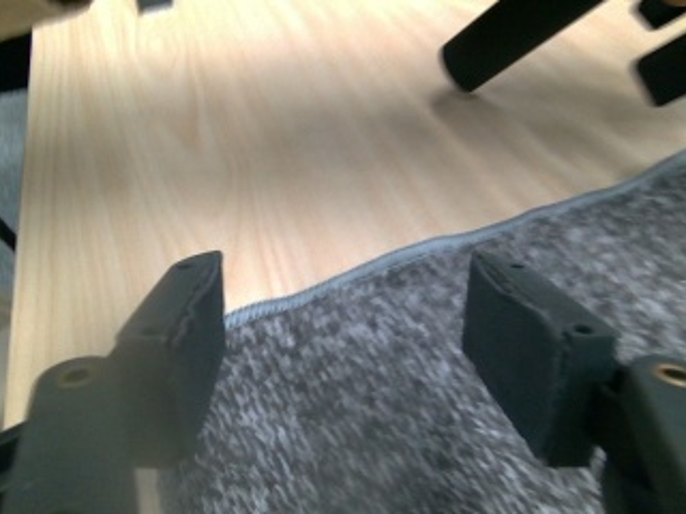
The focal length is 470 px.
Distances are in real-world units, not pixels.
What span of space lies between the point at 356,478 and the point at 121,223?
0.122 metres

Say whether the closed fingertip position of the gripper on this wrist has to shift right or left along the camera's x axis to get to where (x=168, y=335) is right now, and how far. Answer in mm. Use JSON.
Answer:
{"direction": "left", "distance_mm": 26}

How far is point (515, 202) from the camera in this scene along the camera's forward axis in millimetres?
175

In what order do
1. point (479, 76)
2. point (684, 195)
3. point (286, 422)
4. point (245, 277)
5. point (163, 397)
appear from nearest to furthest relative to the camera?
point (163, 397)
point (286, 422)
point (245, 277)
point (684, 195)
point (479, 76)

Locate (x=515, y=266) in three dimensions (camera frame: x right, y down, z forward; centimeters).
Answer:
(3.4, 0.2, 9.5)

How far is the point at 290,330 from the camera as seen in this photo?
0.143 meters

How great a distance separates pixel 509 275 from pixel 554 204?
0.097 m

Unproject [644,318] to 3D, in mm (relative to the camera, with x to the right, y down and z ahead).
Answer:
(90, 18, 146)

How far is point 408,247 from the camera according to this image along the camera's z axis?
6.40 inches

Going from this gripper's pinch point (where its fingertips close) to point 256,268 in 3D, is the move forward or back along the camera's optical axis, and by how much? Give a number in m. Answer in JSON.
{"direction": "forward", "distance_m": 0.044}

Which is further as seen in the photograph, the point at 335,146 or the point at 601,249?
the point at 335,146

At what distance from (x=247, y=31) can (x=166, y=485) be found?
0.755 ft

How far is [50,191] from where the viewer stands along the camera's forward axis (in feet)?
0.586

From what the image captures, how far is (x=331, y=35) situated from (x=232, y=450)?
21.5 cm

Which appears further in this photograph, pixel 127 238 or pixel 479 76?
pixel 479 76

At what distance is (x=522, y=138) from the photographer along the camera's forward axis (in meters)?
0.197

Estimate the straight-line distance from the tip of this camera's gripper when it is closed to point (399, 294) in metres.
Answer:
0.043

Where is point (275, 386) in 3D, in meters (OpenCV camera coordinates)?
(-0.019, 0.037, 0.132)

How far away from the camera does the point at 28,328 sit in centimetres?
14.2

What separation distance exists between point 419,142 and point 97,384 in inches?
6.41

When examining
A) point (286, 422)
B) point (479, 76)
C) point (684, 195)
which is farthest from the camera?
point (479, 76)

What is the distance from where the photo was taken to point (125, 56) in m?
0.241

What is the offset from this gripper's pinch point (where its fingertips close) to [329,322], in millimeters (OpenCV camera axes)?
(-4, 14, 32)

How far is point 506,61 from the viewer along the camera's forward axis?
0.631 ft

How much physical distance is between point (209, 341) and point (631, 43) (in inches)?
10.06

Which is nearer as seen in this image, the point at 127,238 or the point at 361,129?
the point at 127,238

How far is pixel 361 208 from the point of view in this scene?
174mm
